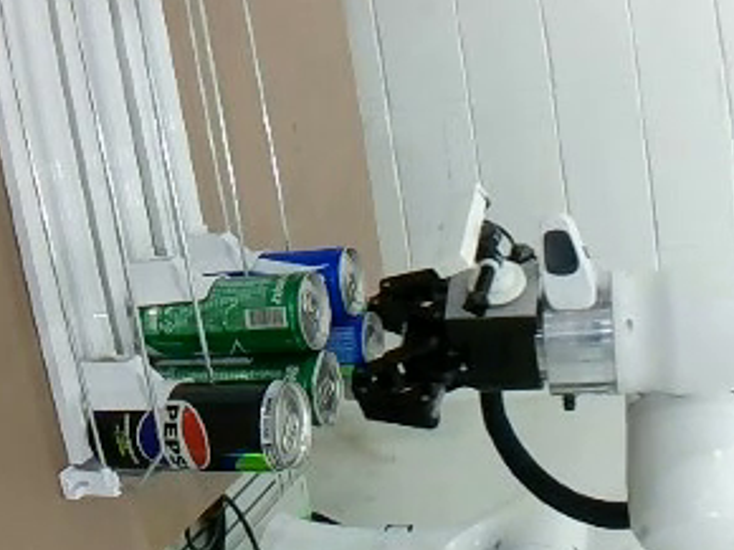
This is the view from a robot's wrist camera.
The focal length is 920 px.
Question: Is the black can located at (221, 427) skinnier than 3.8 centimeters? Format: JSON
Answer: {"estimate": false}

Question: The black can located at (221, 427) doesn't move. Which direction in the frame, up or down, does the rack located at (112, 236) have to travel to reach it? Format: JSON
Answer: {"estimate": "down"}

